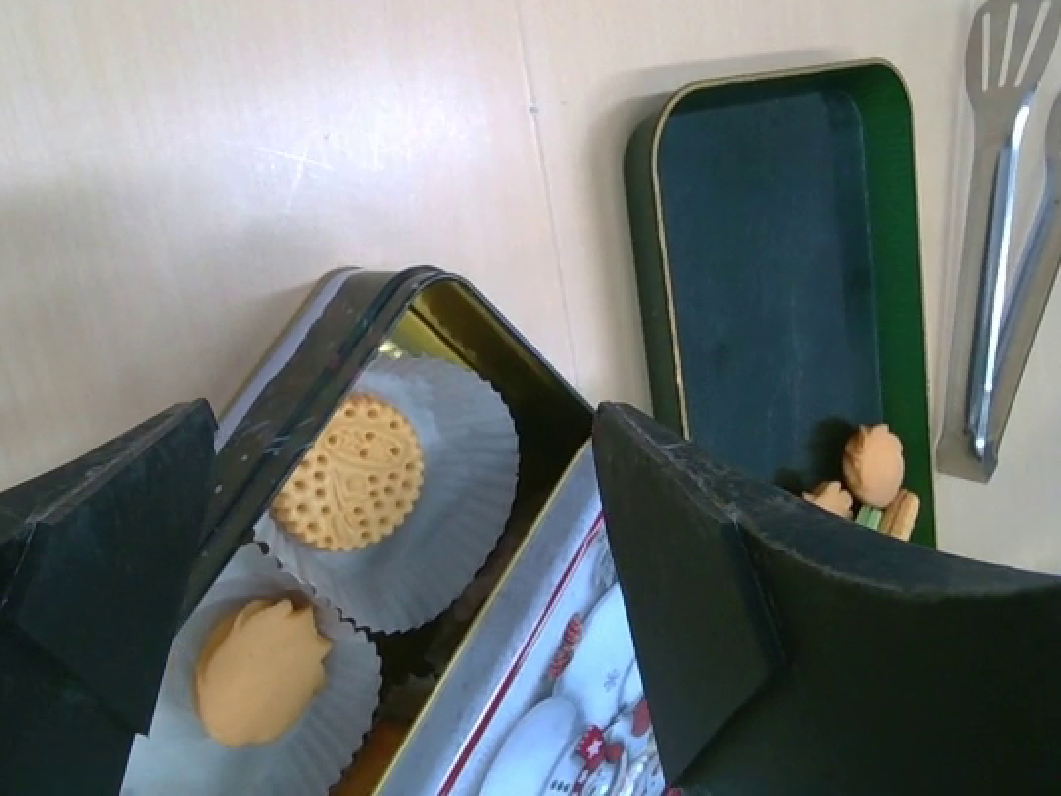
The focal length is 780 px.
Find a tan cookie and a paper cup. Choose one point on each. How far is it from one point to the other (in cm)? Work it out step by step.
Tan cookie: pixel (355, 488), depth: about 22.9 cm
Paper cup: pixel (175, 761), depth: about 22.3 cm
Gap in the image plane: about 9.4 cm
Depth gap = 22.9 - 22.3 = 0.6 cm
Total distance = sqrt(gap in the image plane^2 + depth gap^2) = sqrt(9.4^2 + 0.6^2) = 9.4 cm
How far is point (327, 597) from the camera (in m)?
0.22
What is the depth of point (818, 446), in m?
0.38
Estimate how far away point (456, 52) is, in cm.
25.7
